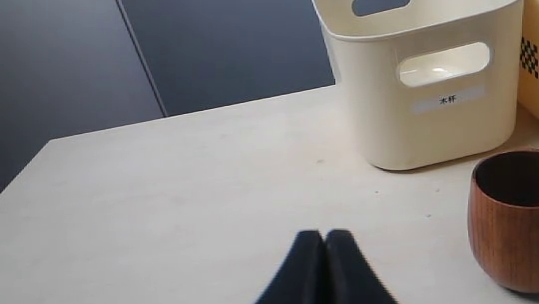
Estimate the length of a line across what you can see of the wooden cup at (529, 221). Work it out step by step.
Actual span ≈ 9.9 cm
Opposite edges: (524, 150), (535, 293)
Span in pixels = √((535 - 524)² + (293 - 150)²) = 143 px
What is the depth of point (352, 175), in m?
0.522
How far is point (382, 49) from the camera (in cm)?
43.0
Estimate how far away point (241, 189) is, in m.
0.541
